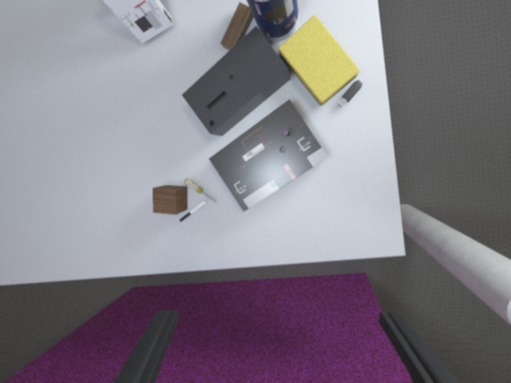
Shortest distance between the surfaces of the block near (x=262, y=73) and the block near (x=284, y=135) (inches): 1.0
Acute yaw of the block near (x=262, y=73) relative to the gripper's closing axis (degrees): 38
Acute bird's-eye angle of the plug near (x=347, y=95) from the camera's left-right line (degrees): 50
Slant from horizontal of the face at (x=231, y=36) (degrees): 0
